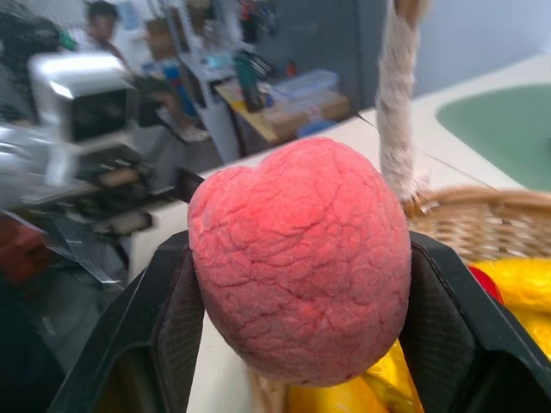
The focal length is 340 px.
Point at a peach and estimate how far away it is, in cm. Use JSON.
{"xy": [300, 272], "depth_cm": 6.5}
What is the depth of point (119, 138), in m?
0.22
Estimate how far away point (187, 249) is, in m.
0.08
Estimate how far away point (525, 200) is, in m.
0.19
